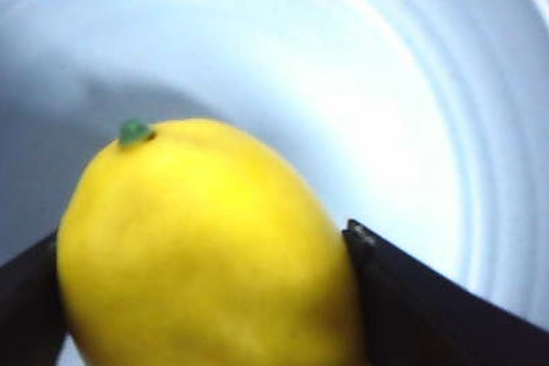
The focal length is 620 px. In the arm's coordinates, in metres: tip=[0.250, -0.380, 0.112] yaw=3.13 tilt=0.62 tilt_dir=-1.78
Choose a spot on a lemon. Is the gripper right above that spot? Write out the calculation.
Lemon: at (207, 280)
Going straight down, the gripper lands at: (211, 242)
Error right in the image ≈ -0.005 m
Error up in the image ≈ -0.008 m
Image right, in the arm's axes = (cos(yaw), sin(yaw)) = (cos(3.13), sin(3.13)) = (-1.000, 0.012)
Image up, in the arm's axes = (-sin(yaw), cos(yaw)) = (-0.012, -1.000)
Move = error right × image right + error up × image up = -0.005 × (-1.000, 0.012) + (-0.008) × (-0.012, -1.000) = (0.005, 0.008) m
New position = tip + move = (0.250, -0.380) + (0.005, 0.008) = (0.255, -0.372) m
Distance to move = √(0.005² + 0.008²) = 0.009 m
Lined up (within 0.02 m)? 0.009 < 0.02, so yes
